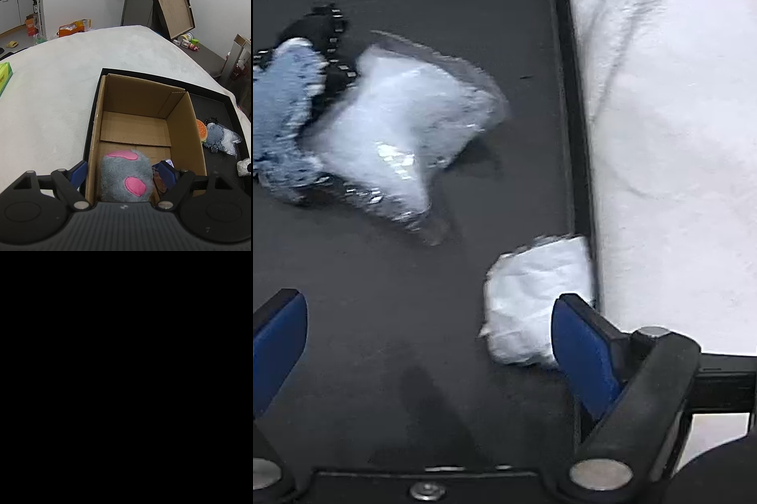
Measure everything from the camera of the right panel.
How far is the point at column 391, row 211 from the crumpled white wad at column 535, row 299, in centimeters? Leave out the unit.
6.3

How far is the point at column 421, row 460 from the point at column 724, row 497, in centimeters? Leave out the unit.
17.9

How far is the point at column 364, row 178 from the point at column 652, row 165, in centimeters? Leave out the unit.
12.2

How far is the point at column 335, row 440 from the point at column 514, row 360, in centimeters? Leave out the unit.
7.7

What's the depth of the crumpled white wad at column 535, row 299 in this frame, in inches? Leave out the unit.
7.9

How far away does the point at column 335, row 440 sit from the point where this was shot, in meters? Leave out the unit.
0.219

